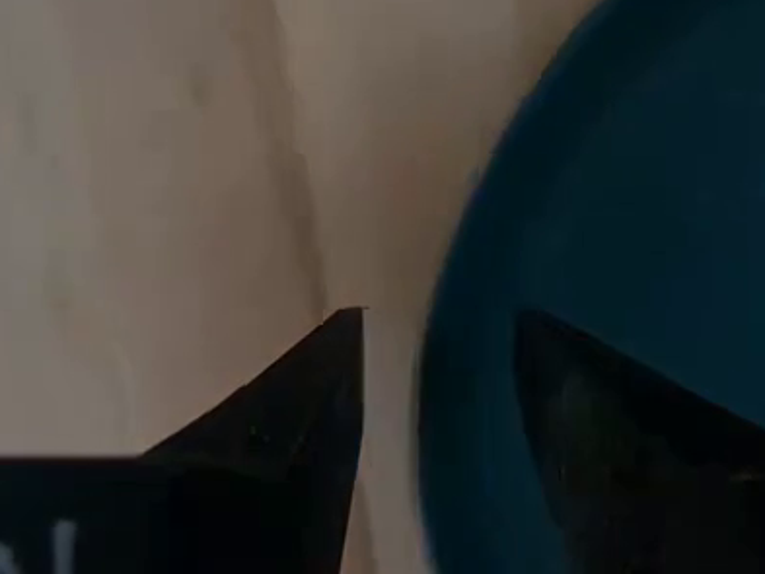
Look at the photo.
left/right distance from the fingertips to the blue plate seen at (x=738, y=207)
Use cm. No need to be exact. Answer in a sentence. Relative to the jaws, the side-to-side position of the blue plate seen at (x=738, y=207) is 6 cm right.
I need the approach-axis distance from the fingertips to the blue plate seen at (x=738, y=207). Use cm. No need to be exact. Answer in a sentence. The blue plate seen at (x=738, y=207) lies ahead of the gripper tips, along the gripper axis, by 2 cm.
